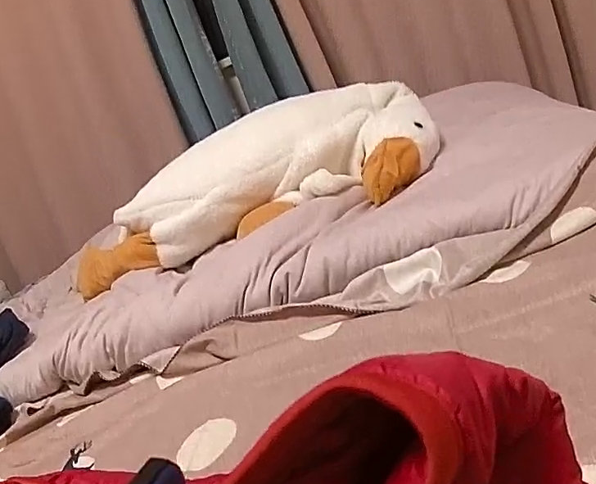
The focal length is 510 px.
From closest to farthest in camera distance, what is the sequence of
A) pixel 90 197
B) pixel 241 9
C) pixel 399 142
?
pixel 399 142, pixel 241 9, pixel 90 197

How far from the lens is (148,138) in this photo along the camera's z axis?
4.848 feet

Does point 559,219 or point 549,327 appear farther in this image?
point 559,219

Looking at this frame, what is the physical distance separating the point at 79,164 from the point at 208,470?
137.1 cm

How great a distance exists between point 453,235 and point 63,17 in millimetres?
1452

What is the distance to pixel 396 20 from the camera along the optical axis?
4.178 feet

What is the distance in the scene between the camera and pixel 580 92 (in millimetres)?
1264

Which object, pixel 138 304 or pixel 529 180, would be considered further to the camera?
pixel 138 304

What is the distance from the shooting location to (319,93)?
35.47 inches

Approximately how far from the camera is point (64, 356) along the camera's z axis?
71.0 centimetres

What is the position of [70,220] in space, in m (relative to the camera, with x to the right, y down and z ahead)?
(-0.773, -0.095, 1.587)

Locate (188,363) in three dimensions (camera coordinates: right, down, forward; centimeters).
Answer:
(-13.6, 14.1, 59.1)

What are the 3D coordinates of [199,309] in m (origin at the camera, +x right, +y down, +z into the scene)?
(-0.123, 0.079, 0.610)

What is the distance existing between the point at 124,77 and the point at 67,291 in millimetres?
653

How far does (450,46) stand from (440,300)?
3.384 feet

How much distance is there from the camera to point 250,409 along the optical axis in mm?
465

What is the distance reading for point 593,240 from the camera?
459 mm

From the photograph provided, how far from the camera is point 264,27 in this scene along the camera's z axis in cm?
130.4

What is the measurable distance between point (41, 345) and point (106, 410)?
0.32 meters

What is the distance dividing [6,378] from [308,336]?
2.070ft

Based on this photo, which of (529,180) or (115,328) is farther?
(115,328)

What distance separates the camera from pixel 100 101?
1.46 meters

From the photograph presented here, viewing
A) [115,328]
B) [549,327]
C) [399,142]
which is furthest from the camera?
[399,142]
